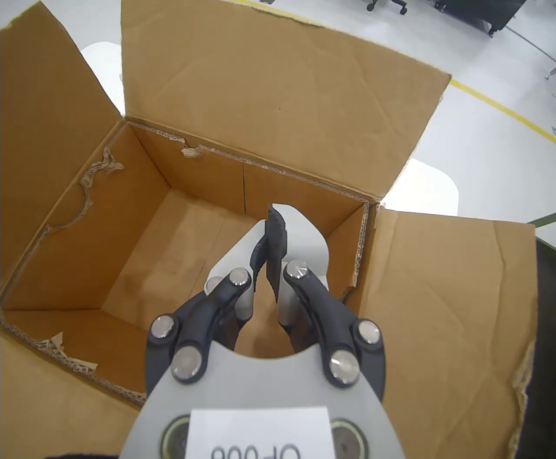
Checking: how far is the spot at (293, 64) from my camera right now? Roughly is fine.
The spot at (293, 64) sits about 18 centimeters away.
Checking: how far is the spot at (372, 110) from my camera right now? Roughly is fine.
The spot at (372, 110) sits about 18 centimeters away.
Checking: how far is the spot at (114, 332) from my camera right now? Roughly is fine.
The spot at (114, 332) sits about 25 centimeters away.
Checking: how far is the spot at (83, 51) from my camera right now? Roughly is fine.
The spot at (83, 51) sits about 49 centimeters away.
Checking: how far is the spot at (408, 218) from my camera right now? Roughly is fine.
The spot at (408, 218) sits about 19 centimeters away.
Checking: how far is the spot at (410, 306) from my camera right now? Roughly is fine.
The spot at (410, 306) sits about 16 centimeters away.
